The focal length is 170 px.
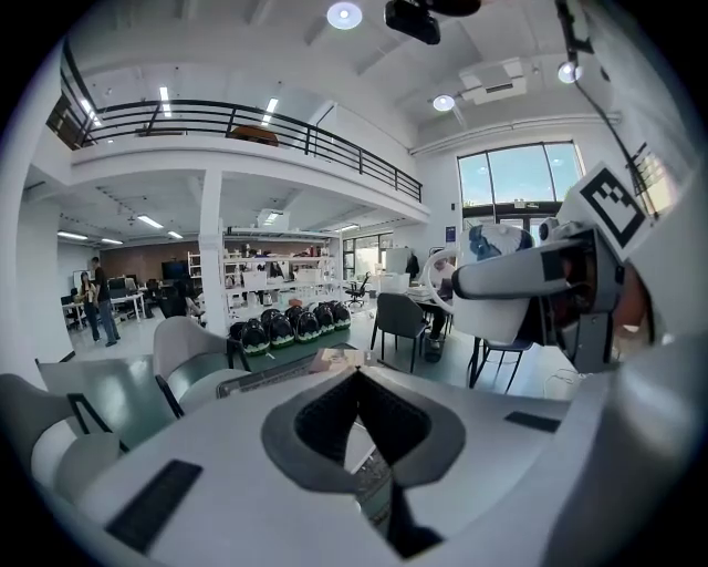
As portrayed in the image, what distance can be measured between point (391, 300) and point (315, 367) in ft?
3.230

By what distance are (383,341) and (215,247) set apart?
2306 mm

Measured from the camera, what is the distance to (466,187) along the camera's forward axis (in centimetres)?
388.2

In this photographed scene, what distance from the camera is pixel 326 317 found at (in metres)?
2.360

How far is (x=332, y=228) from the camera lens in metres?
5.553

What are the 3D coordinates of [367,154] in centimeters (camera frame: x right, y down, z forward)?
(35.8, -289.4, 320.3)

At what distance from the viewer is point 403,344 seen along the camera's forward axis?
2.109 meters

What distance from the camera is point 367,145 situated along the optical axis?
11.171 ft

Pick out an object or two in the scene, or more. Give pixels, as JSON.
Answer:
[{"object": "cup", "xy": [487, 319]}]

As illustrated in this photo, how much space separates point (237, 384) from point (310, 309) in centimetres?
202.3

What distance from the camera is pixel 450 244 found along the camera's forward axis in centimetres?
427.7

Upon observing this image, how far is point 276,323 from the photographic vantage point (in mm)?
1901

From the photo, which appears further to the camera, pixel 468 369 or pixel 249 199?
pixel 249 199

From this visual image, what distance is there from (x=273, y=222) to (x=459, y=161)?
5.451m

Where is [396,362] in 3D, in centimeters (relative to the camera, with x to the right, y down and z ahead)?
(49.6, 89.1, 171.7)

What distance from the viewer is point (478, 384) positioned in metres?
1.204

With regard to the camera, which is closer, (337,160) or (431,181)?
(337,160)

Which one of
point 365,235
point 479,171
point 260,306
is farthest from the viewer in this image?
point 365,235
